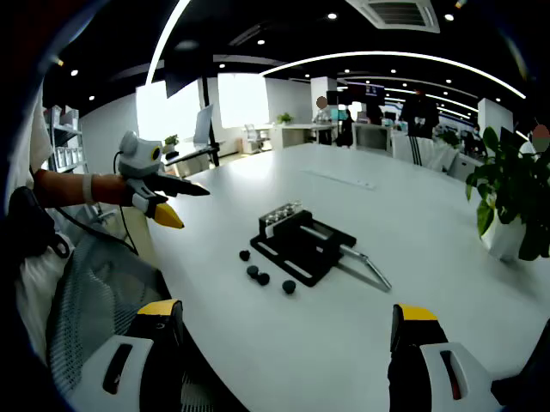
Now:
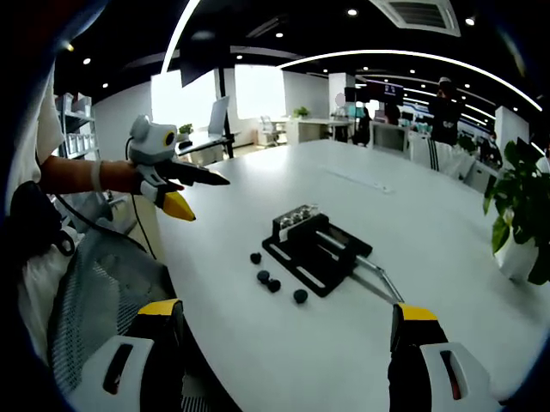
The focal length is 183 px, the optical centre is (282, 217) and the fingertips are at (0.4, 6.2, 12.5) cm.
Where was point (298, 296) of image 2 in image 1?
[287, 287]
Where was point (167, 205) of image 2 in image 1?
[158, 215]
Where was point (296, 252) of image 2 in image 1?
[282, 247]
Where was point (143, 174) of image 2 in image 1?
[134, 187]
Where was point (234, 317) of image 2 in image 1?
[226, 311]
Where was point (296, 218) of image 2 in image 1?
[281, 215]
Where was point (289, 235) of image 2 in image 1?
[274, 231]
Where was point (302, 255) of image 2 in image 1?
[289, 249]
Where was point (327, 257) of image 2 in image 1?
[313, 249]
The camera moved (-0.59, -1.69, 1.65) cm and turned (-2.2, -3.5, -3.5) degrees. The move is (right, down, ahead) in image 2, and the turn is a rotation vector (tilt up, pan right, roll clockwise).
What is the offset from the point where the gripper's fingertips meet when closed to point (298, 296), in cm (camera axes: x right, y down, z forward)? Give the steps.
Match in image 1: (287, 287)
Lens distortion: too large to triangulate
Depth ≈ 22.3 cm
Right of the camera ≈ 2.1 cm
Down from the camera ≈ 10.3 cm
From the fingertips = (right, down, depth) − fingertips = (2.1, 10.3, 22.3) − (0.4, 6.2, 12.5) = (1.7, 4.1, 9.8) cm
Between the fingers? no
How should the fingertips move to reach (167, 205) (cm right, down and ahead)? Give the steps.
Match in image 1: (158, 215)
Lens distortion: too large to triangulate
Depth ≈ 19.7 cm
Right of the camera ≈ -14.6 cm
Down from the camera ≈ -1.5 cm
From the fingertips = (right, down, depth) − fingertips = (-14.6, -1.5, 19.7) − (0.4, 6.2, 12.5) = (-15.0, -7.7, 7.2) cm
Between the fingers? no
